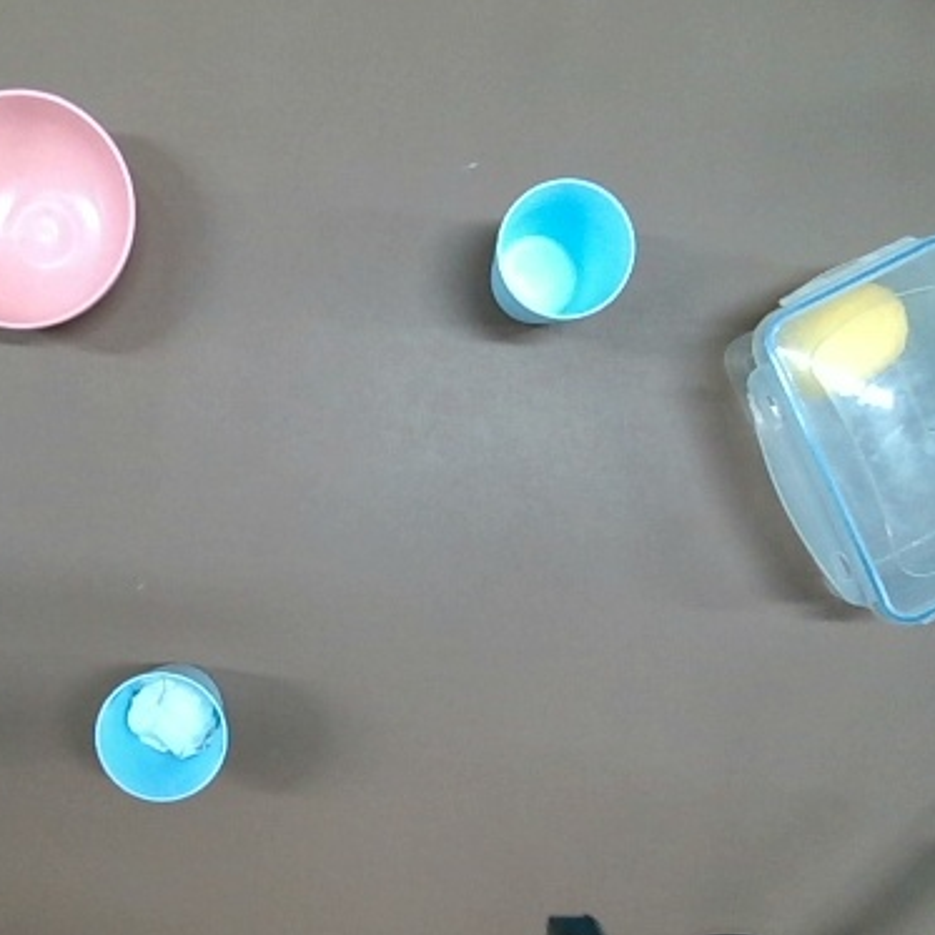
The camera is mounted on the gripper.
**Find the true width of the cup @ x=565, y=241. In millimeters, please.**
I'd estimate 84 mm.

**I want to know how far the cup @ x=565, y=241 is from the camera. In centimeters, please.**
Roughly 59.1 cm from the viewpoint.

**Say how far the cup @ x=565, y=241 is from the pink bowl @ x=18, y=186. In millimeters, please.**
It comes to 335 mm.

